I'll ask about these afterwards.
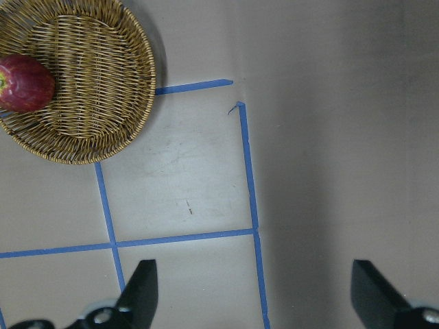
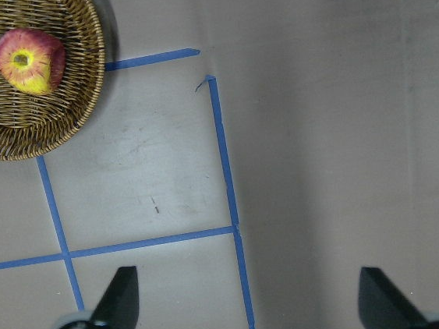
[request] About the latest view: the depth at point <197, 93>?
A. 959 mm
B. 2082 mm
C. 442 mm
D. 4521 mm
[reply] C
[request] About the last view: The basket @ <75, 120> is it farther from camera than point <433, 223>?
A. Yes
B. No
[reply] B
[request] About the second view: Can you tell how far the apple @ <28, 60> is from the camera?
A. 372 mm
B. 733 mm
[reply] A
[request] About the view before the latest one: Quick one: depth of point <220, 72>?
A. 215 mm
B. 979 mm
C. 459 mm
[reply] C
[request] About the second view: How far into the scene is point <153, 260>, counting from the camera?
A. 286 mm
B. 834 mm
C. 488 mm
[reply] C
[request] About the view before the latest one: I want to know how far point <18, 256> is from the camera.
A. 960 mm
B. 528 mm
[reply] B
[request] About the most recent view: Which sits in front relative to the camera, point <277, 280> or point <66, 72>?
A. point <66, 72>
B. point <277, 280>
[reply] A
